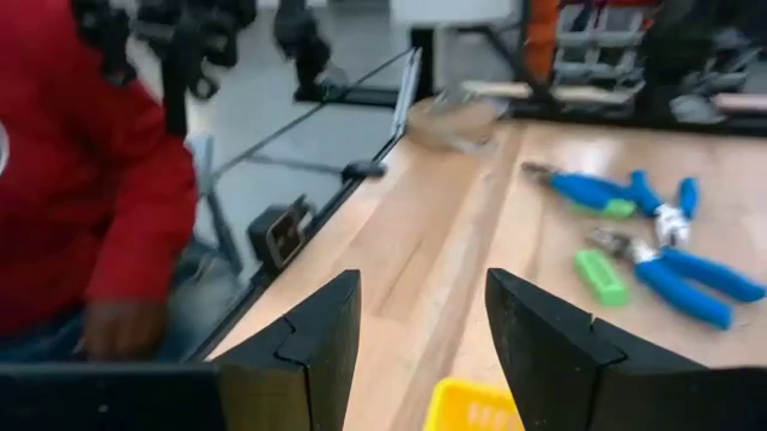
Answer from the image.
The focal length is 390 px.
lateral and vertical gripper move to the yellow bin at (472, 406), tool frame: Right 0.038 meters; down 0.118 meters.
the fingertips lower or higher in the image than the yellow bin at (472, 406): Higher.
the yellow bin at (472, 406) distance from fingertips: 0.141 meters.
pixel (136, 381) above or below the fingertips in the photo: Below.
